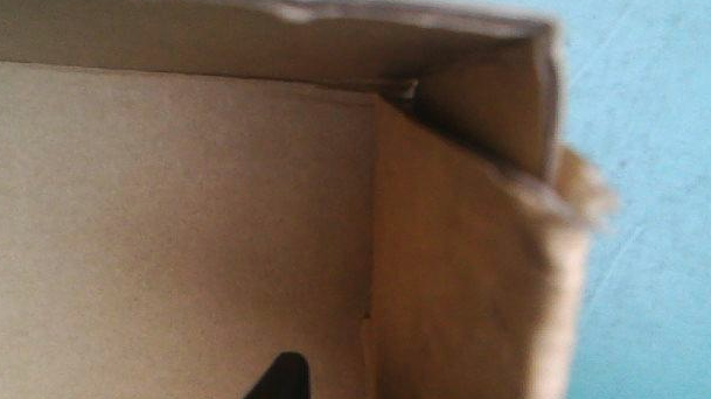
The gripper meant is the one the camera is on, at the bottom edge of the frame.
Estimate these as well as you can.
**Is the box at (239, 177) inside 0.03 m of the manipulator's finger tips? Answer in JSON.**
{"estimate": false}

